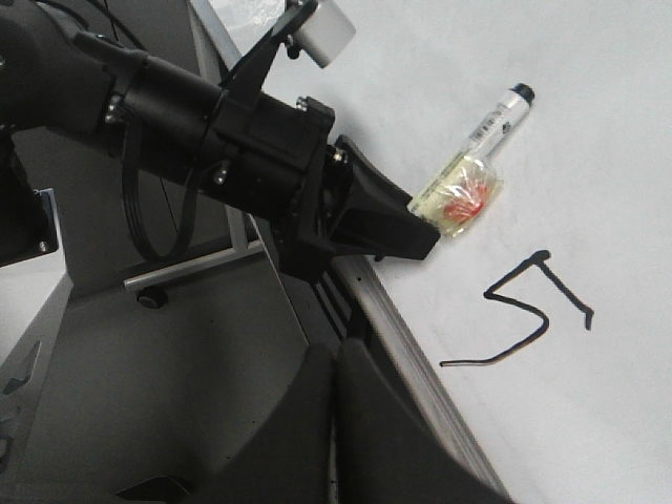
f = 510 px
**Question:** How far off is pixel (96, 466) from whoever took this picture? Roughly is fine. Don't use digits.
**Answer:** one hundred eighteen centimetres

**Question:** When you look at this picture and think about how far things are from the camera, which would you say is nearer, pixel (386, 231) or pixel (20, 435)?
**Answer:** pixel (386, 231)

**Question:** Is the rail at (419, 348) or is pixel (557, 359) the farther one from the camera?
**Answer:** the rail at (419, 348)

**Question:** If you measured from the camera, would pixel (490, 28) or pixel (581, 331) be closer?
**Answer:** pixel (581, 331)

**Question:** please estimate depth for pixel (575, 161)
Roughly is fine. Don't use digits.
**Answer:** twenty-seven centimetres

